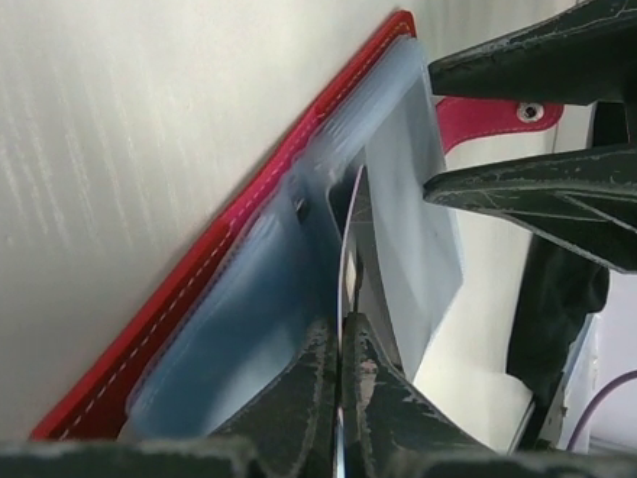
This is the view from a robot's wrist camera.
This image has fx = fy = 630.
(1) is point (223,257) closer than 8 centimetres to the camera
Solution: no
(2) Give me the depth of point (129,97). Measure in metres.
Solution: About 0.112 metres.
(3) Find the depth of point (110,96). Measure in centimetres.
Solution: About 10.8 centimetres from the camera.
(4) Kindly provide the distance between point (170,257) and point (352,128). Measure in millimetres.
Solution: That's roughly 57 millimetres.
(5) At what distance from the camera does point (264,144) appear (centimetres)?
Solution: It's about 14.5 centimetres away.
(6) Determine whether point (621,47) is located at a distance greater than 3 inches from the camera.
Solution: yes
